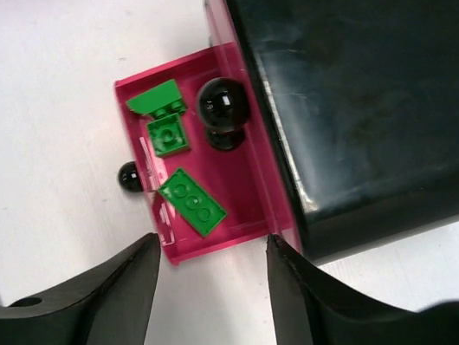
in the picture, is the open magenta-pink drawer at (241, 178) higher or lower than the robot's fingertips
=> higher
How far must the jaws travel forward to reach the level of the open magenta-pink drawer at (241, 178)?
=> approximately 0.14 m
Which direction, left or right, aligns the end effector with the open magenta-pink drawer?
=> right
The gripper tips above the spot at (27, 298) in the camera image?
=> yes
